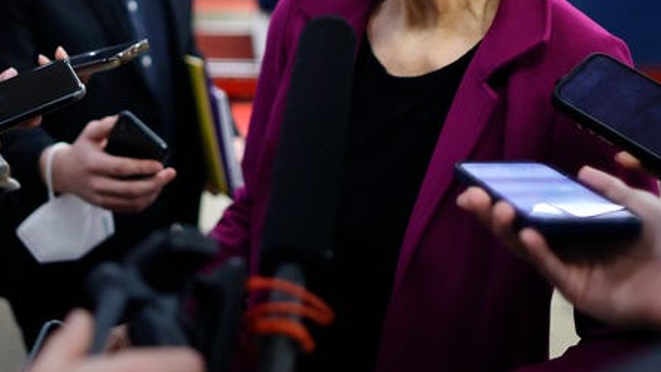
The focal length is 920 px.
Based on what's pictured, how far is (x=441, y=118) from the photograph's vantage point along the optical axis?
139 centimetres

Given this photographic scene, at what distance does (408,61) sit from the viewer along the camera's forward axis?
4.76 feet

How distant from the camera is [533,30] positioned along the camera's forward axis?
133 cm

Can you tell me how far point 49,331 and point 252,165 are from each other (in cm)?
64

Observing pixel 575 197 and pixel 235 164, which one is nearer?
pixel 575 197

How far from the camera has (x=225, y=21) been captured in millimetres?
9062

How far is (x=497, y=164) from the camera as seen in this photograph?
3.76 feet

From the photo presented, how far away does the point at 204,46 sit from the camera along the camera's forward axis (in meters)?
6.66

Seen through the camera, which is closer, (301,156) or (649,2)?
(301,156)

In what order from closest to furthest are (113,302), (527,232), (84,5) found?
1. (113,302)
2. (527,232)
3. (84,5)

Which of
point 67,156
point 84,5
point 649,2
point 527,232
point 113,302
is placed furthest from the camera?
point 649,2

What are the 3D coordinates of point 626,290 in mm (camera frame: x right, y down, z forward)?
(310, 109, 1061)

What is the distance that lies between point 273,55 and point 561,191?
0.60 m

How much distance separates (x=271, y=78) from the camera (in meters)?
1.52

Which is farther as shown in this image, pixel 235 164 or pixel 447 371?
pixel 235 164

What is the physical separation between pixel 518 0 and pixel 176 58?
46.3 inches

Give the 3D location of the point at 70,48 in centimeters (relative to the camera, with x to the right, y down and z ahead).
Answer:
(-62, -33, 213)

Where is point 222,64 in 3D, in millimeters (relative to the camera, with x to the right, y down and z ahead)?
(-770, -865, 6521)

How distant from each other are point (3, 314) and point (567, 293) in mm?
2977

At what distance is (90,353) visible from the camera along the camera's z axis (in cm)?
65

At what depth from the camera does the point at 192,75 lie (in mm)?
2098

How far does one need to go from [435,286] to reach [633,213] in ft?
1.07

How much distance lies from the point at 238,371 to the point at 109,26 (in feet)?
5.29
